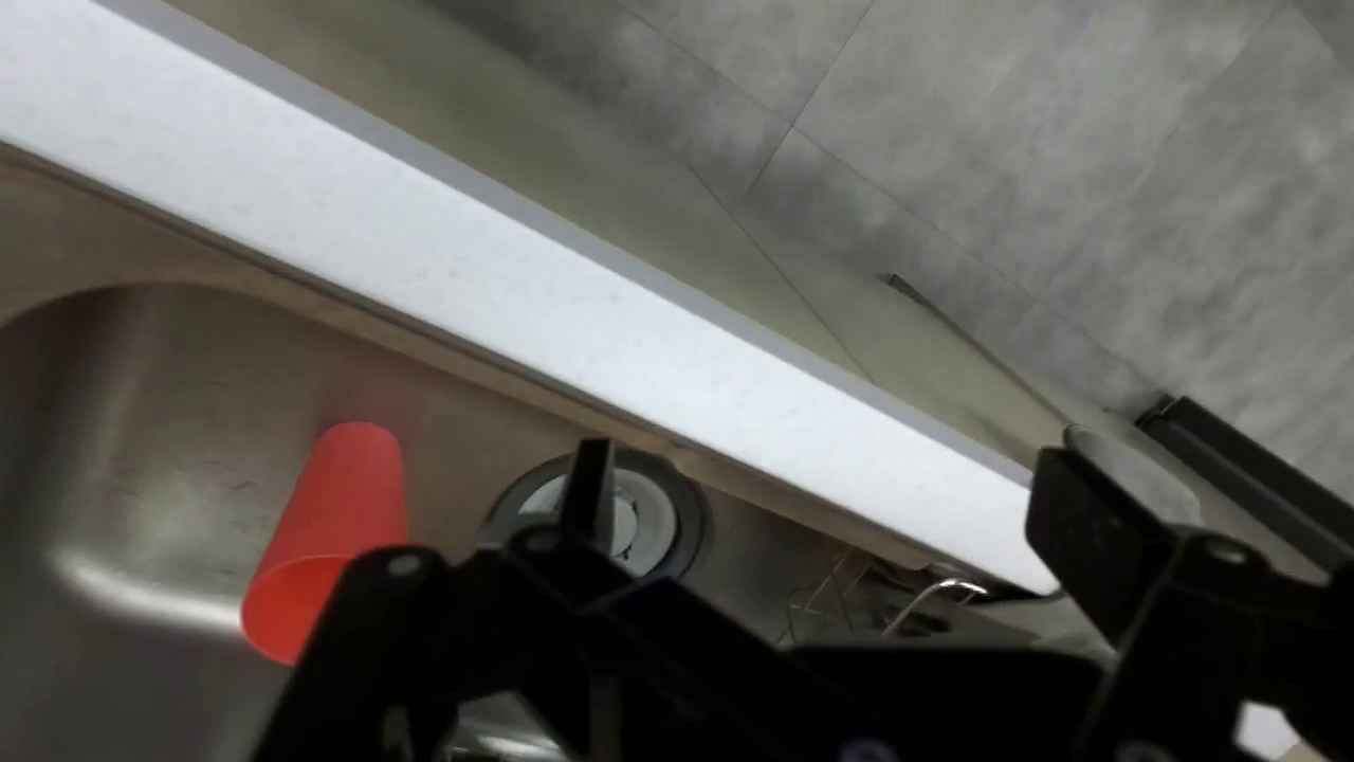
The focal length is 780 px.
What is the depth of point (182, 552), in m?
0.566
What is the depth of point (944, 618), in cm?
53.0
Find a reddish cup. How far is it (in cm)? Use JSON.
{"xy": [345, 520], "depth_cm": 44.4}
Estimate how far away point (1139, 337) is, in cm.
155.1
